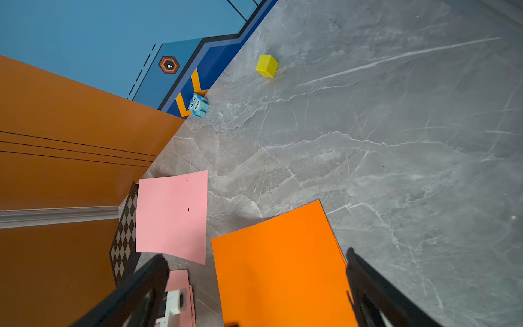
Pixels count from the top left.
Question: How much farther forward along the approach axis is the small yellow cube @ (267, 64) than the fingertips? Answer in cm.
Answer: 33.2

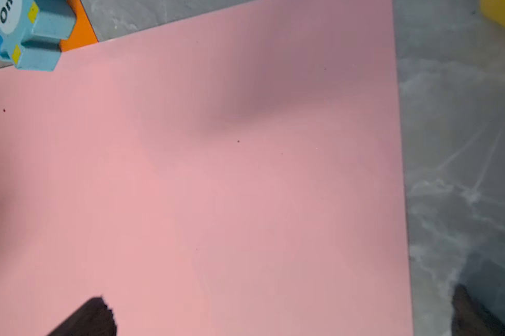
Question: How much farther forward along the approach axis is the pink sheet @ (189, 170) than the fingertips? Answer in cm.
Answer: 6.1

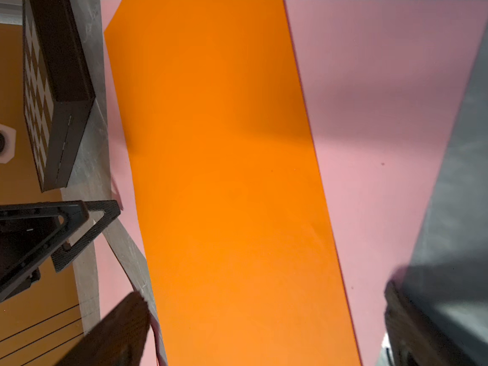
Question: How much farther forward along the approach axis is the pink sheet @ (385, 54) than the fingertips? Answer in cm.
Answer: 3.0

